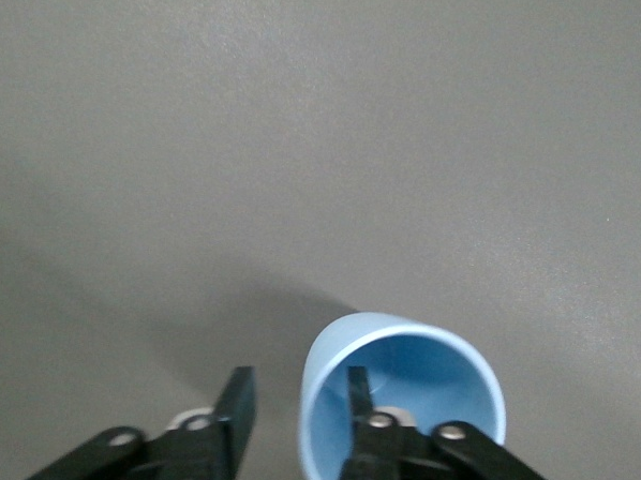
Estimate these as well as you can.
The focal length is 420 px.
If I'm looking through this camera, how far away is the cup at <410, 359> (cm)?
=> 23.1
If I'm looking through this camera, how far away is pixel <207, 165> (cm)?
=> 25.1
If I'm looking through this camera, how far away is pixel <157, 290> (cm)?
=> 24.8
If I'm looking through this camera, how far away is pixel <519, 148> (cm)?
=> 26.6
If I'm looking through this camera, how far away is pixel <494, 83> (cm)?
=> 26.5
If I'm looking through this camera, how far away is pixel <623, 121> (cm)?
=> 27.2
